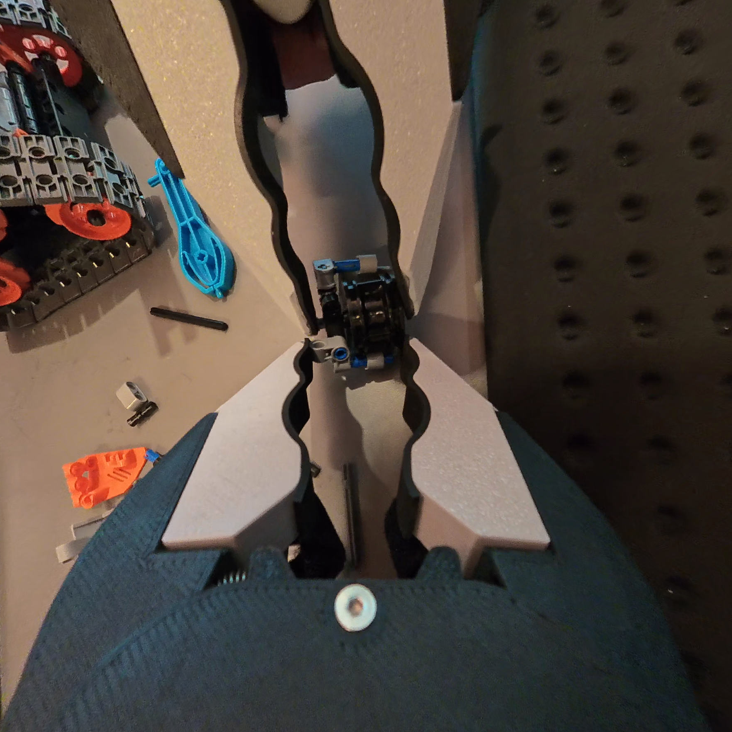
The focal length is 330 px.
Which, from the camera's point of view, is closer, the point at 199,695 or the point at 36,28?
the point at 199,695

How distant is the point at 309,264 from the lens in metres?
0.17

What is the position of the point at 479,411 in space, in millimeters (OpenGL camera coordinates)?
(32, -13, -93)

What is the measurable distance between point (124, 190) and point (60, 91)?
85 millimetres

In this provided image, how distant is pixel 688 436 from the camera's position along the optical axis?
0.11 meters

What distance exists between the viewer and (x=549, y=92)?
0.14 meters

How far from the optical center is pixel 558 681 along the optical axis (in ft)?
0.14

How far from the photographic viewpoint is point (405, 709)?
39 millimetres

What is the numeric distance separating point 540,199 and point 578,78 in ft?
0.17

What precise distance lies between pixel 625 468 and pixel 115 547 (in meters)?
0.14

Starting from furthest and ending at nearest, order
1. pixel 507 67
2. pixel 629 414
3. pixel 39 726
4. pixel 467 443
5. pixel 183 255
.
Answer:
pixel 183 255, pixel 507 67, pixel 629 414, pixel 467 443, pixel 39 726

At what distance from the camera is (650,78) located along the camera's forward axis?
0.432 feet

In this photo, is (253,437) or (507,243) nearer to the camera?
(253,437)

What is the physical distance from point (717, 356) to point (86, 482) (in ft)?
0.90

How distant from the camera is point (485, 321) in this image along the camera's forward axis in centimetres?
14.1

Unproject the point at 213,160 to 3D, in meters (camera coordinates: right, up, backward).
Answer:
(-0.042, 0.057, -0.093)

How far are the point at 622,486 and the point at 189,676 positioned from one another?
13.0cm

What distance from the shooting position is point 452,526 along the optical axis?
2.52 inches

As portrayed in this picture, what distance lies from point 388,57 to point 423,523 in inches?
4.23

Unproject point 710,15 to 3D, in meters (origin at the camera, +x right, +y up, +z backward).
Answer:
(0.128, 0.130, -0.132)

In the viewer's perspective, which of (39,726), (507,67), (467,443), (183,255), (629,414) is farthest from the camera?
(183,255)

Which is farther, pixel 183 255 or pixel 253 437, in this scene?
pixel 183 255

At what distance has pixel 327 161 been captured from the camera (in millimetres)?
178
